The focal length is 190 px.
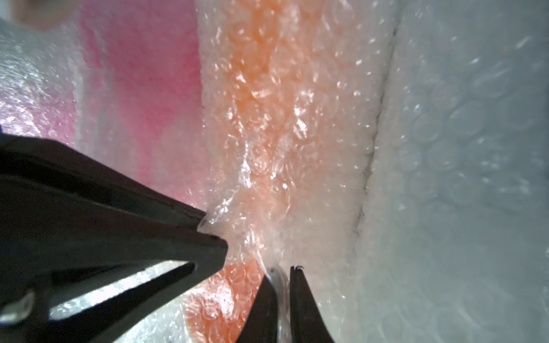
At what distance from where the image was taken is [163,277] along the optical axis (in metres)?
0.085

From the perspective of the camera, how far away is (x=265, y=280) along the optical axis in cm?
8.3

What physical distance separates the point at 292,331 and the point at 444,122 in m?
0.092

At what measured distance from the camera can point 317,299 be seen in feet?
0.422

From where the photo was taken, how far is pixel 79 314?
0.230 feet

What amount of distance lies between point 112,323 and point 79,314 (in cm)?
1.4

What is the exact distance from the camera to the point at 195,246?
3.44 inches

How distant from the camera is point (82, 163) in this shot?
0.233ft

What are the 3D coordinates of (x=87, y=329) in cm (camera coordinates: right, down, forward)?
(-6.6, 5.2, 6.7)

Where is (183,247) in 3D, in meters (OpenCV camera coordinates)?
(-0.040, 0.031, 0.083)

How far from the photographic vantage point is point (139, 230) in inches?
2.71

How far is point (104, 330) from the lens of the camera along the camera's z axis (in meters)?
0.067

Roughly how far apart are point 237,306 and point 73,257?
0.092m

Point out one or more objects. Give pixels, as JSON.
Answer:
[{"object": "bubble wrap", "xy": [326, 149]}]

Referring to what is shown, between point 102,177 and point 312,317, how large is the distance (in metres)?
0.088
